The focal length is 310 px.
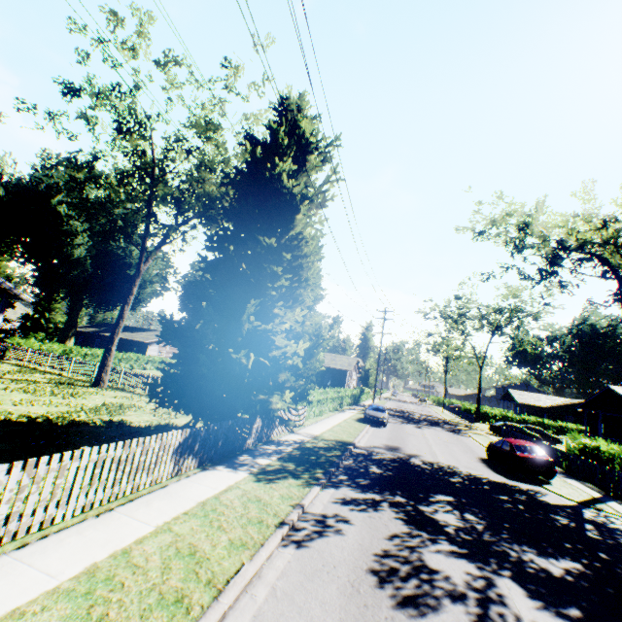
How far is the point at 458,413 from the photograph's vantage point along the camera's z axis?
183ft

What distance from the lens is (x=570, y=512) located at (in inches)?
452

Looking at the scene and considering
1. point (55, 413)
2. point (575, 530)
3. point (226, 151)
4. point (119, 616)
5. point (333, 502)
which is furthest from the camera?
point (226, 151)

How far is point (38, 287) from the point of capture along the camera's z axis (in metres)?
48.5

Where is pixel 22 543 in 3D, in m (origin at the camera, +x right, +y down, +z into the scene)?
(-4.48, 3.62, 4.84)

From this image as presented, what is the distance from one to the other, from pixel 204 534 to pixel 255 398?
223 inches

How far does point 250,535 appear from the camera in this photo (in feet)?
20.3

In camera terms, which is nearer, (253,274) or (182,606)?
(182,606)

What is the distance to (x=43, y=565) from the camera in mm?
4488

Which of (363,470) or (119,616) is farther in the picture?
(363,470)

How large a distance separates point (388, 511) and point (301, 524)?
2.93 m

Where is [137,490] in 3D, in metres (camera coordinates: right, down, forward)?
(-4.16, 4.29, 7.45)

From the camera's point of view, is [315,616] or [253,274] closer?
[315,616]

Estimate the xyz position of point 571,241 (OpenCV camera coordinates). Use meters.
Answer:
(17.59, -4.69, 20.97)

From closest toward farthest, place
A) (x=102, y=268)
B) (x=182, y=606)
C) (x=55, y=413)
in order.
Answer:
1. (x=182, y=606)
2. (x=55, y=413)
3. (x=102, y=268)

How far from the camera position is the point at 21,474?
16.3 ft

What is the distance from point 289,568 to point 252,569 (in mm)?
763

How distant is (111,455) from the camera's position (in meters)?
6.49

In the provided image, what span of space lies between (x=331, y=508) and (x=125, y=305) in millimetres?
19950

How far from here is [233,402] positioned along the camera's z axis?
41.5 feet

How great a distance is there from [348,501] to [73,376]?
2420 cm

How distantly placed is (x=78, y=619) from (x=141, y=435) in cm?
893

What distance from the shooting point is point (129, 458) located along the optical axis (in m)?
6.95
